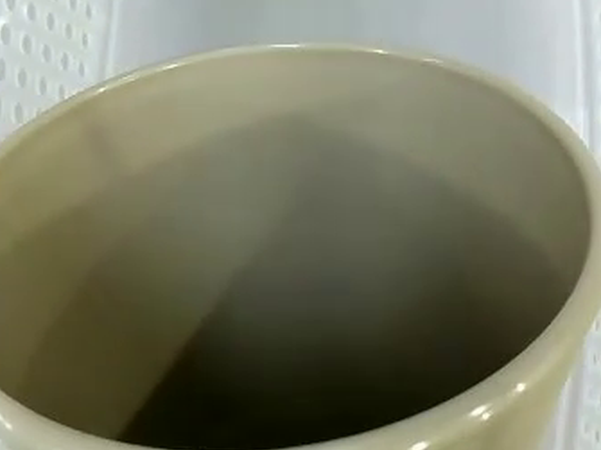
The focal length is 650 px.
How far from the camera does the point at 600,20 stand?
0.219m

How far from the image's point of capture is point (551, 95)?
22.8cm

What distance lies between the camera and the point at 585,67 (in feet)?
0.740

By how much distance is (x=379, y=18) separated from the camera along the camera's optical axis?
0.794 feet

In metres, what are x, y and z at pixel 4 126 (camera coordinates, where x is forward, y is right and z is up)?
(0.195, -0.095, 0.033)

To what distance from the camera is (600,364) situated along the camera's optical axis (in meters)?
0.200

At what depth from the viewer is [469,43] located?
0.235 m

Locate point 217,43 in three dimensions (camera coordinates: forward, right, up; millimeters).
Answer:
(252, -33, 72)

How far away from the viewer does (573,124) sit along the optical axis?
22.4 centimetres

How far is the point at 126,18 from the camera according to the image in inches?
10.29

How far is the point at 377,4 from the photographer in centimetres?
24.3
